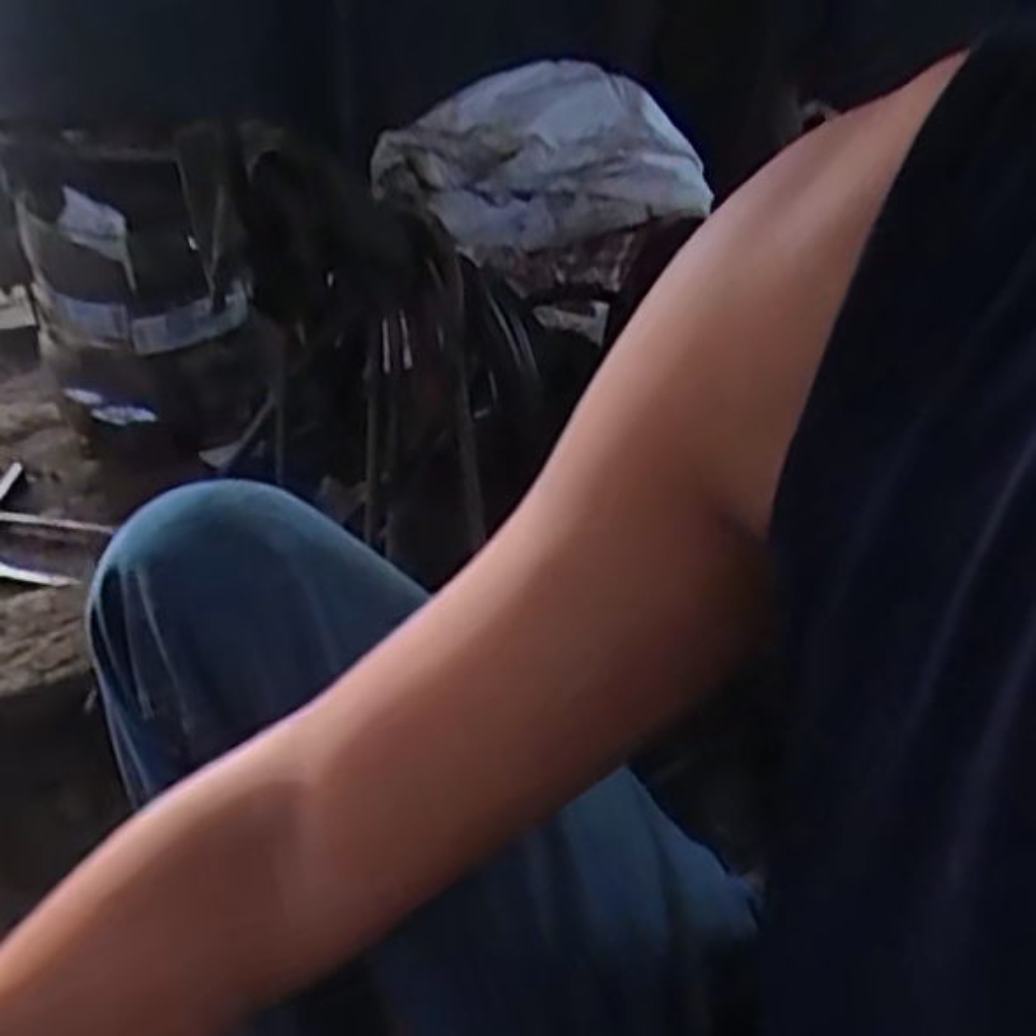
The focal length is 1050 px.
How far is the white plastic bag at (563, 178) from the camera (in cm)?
117.6
